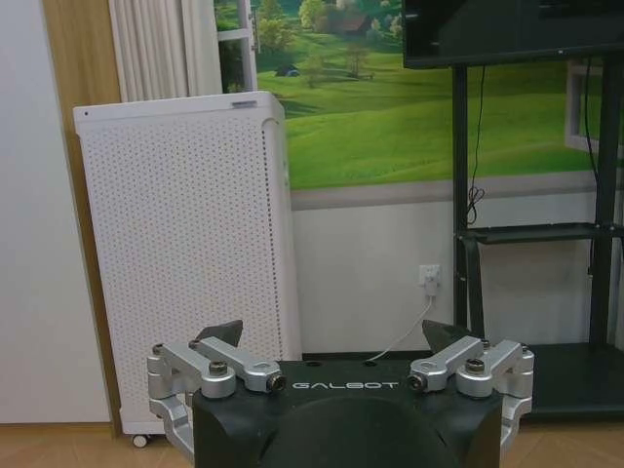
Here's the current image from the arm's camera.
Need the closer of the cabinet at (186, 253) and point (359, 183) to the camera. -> cabinet at (186, 253)
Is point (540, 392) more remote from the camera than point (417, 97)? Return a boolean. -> False
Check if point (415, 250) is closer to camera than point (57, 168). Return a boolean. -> False
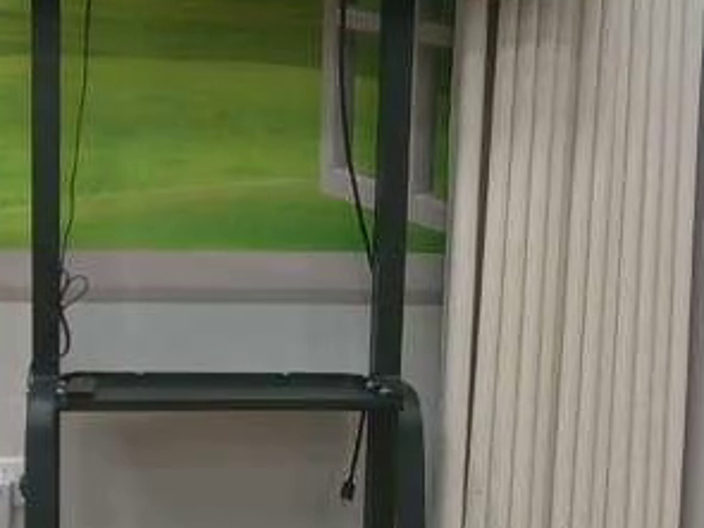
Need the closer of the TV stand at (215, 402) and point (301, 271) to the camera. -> TV stand at (215, 402)
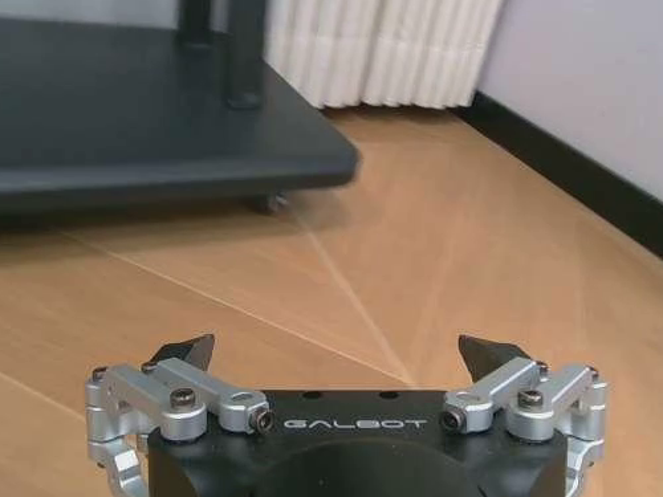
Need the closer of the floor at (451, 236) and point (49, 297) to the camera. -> point (49, 297)
